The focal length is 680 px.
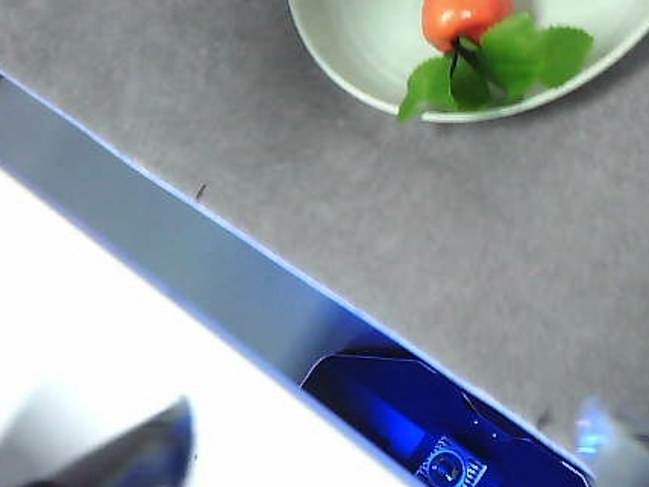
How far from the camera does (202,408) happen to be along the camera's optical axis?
1.181 ft

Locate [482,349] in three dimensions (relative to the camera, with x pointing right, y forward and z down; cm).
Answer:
(7.3, 30.7, 4.9)

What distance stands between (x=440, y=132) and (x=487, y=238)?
61 millimetres

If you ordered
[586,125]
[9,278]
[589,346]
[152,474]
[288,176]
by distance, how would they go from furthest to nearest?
[9,278]
[288,176]
[586,125]
[589,346]
[152,474]

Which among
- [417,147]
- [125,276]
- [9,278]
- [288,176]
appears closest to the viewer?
[417,147]

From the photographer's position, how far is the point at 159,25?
0.434 meters

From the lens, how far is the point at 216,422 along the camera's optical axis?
1.163 ft

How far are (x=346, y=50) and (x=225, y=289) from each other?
37.86 inches

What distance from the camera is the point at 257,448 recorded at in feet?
1.120

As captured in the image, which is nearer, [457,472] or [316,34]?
[316,34]

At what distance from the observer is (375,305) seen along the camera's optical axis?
0.335 meters

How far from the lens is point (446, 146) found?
339 mm

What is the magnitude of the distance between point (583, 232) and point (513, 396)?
0.264ft

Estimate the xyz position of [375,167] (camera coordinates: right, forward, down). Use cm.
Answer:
(2.6, 35.3, -3.9)

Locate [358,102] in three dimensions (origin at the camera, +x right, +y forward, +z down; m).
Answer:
(0.018, 0.366, -0.074)

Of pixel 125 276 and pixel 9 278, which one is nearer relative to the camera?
pixel 125 276

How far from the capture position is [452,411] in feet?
3.055

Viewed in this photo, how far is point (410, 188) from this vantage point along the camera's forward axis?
34.2cm

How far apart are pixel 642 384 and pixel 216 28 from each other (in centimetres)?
30.4

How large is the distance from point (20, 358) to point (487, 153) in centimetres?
29.4

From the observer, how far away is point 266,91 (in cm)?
39.2

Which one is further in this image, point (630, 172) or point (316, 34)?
point (316, 34)

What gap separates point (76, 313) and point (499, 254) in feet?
0.806
